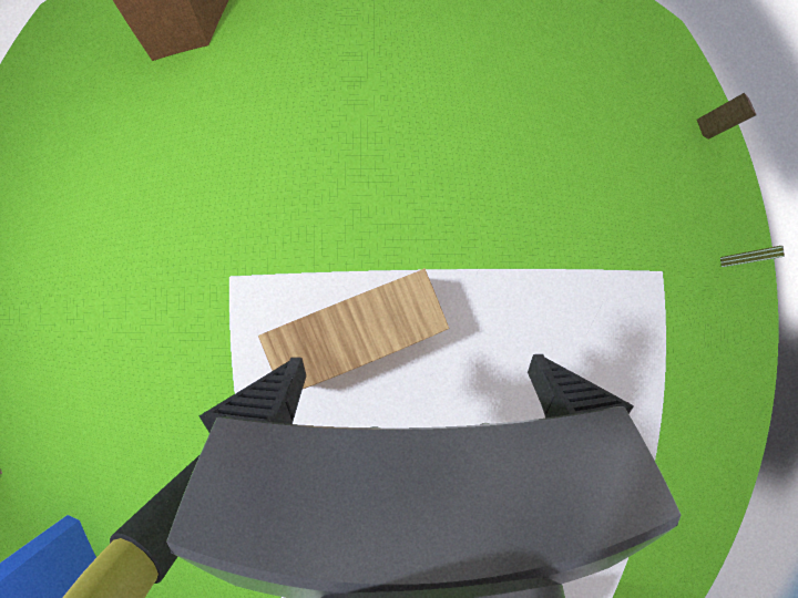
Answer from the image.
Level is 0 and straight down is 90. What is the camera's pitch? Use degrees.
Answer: 81 deg
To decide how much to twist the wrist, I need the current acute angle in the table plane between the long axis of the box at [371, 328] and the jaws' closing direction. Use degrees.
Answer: 22 deg
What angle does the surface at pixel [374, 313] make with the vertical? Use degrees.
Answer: 90 deg
